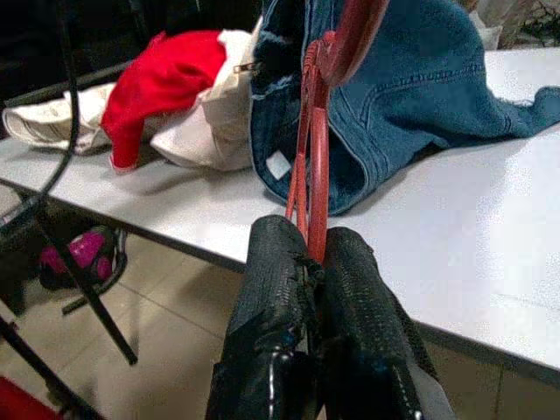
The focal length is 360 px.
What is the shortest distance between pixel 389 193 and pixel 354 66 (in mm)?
268

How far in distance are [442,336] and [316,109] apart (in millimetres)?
172

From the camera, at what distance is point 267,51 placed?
0.266m

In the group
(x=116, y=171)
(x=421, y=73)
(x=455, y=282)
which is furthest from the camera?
(x=116, y=171)

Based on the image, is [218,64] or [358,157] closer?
[358,157]

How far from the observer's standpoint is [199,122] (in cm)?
39.2

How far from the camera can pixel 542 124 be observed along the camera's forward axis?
377mm

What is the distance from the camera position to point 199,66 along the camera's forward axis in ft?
1.448

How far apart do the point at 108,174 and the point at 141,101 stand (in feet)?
0.371

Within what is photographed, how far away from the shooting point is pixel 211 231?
1.024 feet

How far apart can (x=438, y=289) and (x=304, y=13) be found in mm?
204

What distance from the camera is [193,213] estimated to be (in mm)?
339

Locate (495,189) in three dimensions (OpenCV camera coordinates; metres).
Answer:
(0.186, -0.016, 0.307)

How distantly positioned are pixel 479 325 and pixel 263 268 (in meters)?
0.187

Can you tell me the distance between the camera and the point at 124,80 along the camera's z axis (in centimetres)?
42.4

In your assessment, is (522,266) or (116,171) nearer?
(522,266)

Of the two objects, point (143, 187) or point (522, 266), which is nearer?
point (522, 266)

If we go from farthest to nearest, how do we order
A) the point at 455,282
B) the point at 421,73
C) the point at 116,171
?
the point at 116,171 > the point at 421,73 > the point at 455,282

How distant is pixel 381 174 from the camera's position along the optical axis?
0.975 feet

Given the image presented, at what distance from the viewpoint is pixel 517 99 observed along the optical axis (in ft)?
1.502

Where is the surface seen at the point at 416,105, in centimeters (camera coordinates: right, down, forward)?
(12.6, -9.5, 33.0)

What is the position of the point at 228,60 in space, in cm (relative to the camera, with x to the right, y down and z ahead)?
(-6.5, -18.2, 43.9)

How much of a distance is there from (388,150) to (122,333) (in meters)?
1.112
